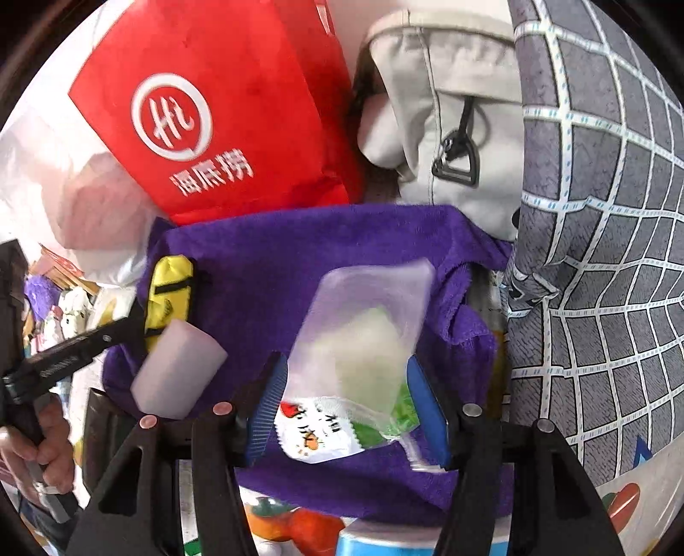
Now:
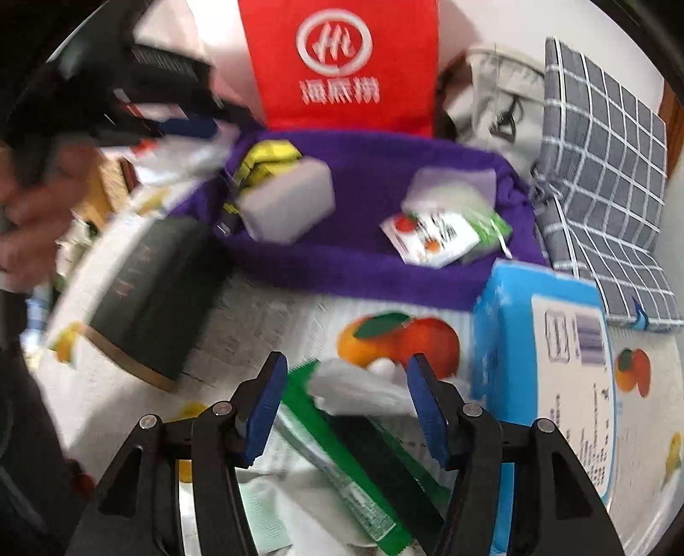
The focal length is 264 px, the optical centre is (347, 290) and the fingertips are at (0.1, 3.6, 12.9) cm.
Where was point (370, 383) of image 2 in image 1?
out of view
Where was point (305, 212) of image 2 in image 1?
[188, 385]
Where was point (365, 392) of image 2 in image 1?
out of view
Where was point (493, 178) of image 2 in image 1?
[426, 280]
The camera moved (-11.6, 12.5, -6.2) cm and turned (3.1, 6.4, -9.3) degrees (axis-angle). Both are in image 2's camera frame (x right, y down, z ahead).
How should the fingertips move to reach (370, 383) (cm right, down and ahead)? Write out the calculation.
In image 1: out of view, so can't triangulate
Depth by eye ≈ 13.2 cm
Right of the camera ≈ 1.2 cm
Down from the camera ≈ 4.9 cm
From the fingertips = (right, down, depth) − fingertips = (1.2, 4.9, 13.2) − (0.1, 3.6, 12.9) = (1.1, 1.3, 0.3) cm
Would closing now pinch that exact spot? maybe
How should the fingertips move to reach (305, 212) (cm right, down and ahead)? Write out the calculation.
In image 1: (188, 385)
Lens distortion: too large to triangulate
Depth by eye ≈ 21.3 cm
Right of the camera ≈ -3.5 cm
Down from the camera ≈ -6.6 cm
From the fingertips = (right, down, depth) − fingertips = (-3.5, -6.6, 21.3) − (0.1, 3.6, 12.9) = (-3.6, -10.2, 8.4) cm
Would closing now pinch that exact spot? no
